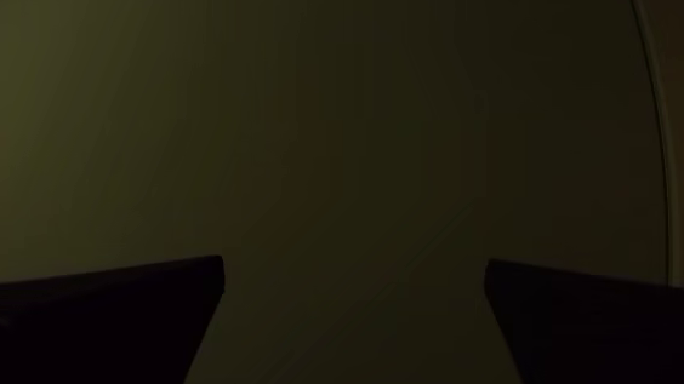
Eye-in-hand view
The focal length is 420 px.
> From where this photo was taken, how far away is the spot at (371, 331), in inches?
23.4 in.
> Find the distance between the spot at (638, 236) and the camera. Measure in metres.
0.582 m.
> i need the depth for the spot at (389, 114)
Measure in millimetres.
645 mm.
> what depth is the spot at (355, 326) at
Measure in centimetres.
59.8 cm.
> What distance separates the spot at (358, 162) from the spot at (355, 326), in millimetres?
248 mm.
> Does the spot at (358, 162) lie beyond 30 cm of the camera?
Yep.
